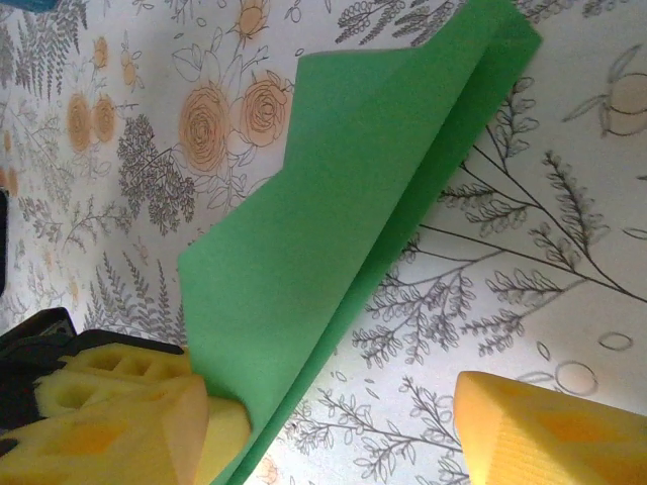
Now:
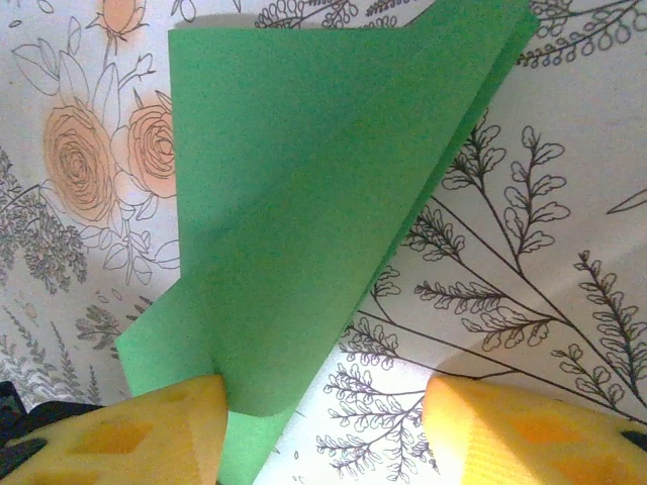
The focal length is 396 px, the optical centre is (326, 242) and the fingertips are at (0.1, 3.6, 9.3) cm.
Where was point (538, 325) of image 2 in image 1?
[519, 211]
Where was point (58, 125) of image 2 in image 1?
[193, 102]
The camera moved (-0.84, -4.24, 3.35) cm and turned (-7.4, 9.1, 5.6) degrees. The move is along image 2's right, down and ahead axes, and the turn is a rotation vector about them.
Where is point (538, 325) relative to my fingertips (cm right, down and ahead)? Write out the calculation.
Match in image 1: (519, 211)
Lens distortion: small
With the camera's turn undone = (519, 211) rotated by (7.4, -9.1, -5.6) degrees = (443, 147)
Parallax in y = 147 - 325 = -178 px
Pixels from centre = 147 - 242 = -95 px
Depth = (focal length * move down - pixels from centre * move ahead) / parallax = (396 * (-4.24) - (-95) * 3.35) / (-178) = (-1679.04 - (-318.25)) / (-178) = -1360.79 / (-178) = 7.6 cm
Right of the camera = (x - centre x) * depth / focal length = (538 - 326) * 7.6 / 396 = 4.1 cm
Down from the camera = (y - centre y) * depth / focal length = (325 - 242) * 7.6 / 396 = 1.6 cm
From the fingertips = (right, down, depth) - fingertips = (4.1, 1.6, 7.6) - (0.1, 3.6, 9.3) = (4.0, -2.0, -1.7) cm
Between the fingers? no
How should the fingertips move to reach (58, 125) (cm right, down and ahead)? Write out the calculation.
Match in image 1: (193, 102)
Lens distortion: small
With the camera's turn undone = (193, 102) rotated by (7.4, -9.1, -5.6) degrees = (90, 47)
Parallax in y = 47 - 125 = -78 px
Pixels from centre = 47 - 242 = -195 px
Depth = (focal length * move down - pixels from centre * move ahead) / parallax = (396 * (-4.24) - (-195) * 3.35) / (-78) = (-1679.04 - (-653.25)) / (-78) = -1025.79 / (-78) = 13.2 cm
Right of the camera: about -9.1 cm
Down from the camera: about -3.9 cm
From the fingertips = (right, down, depth) - fingertips = (-9.1, -3.9, 13.2) - (0.1, 3.6, 9.3) = (-9.2, -7.5, 3.9) cm
Between the fingers? no
